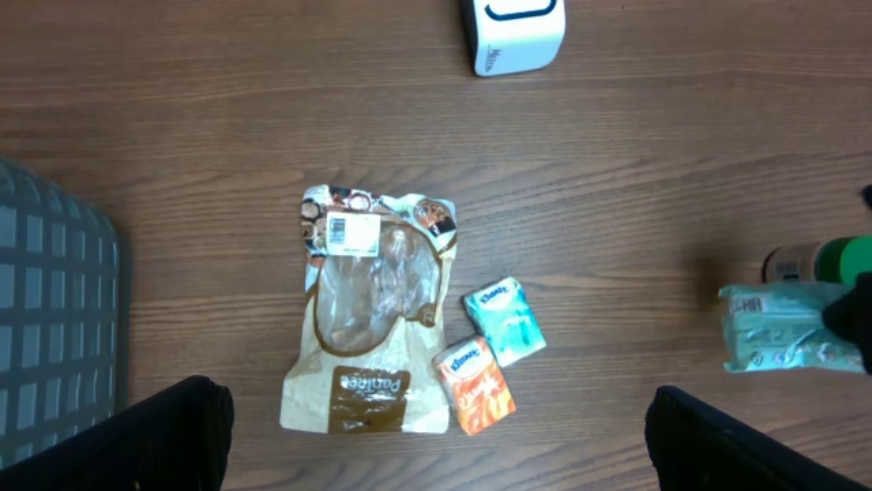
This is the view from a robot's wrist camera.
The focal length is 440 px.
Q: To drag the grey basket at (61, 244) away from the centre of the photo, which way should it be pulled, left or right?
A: left
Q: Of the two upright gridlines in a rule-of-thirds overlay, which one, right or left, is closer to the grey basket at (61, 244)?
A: left
